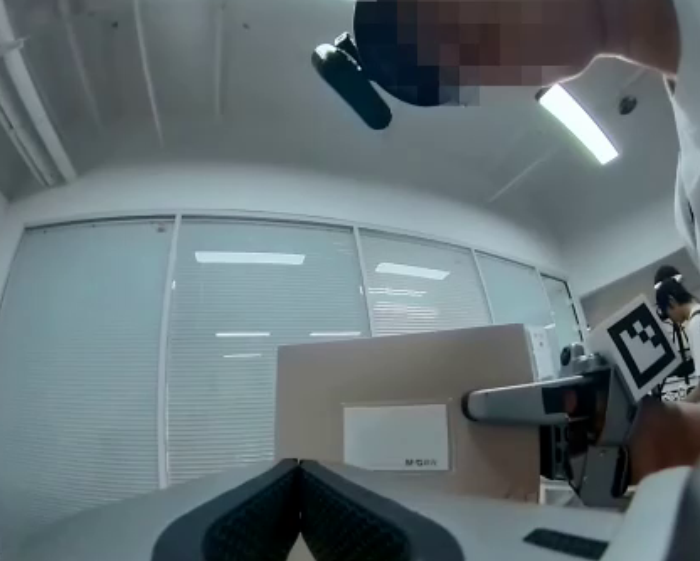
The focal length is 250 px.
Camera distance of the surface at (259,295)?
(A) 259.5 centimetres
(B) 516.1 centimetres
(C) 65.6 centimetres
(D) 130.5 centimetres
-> (D)
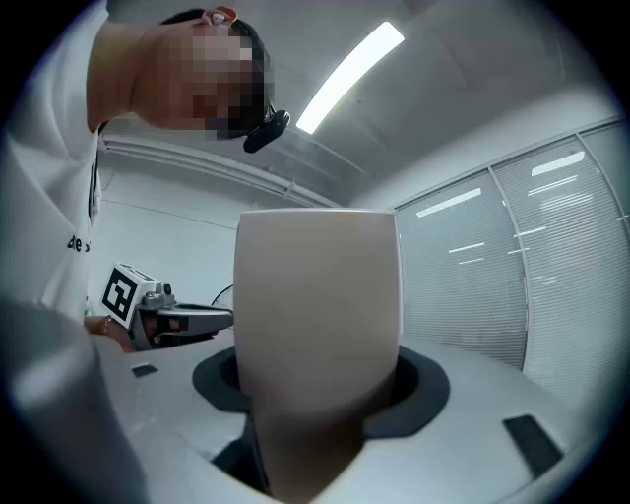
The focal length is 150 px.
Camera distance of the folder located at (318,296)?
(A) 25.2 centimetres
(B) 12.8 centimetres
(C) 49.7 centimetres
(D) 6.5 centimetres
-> (D)
